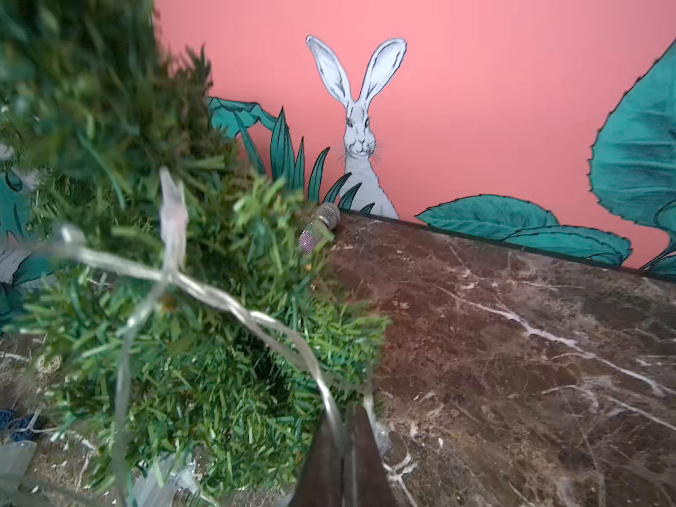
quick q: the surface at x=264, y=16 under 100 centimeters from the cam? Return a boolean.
true
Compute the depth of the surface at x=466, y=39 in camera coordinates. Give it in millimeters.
383
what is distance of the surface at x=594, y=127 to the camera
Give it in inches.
14.9
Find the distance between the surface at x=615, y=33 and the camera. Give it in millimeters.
322
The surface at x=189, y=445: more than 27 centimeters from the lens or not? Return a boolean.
false
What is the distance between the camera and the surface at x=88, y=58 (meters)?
0.084
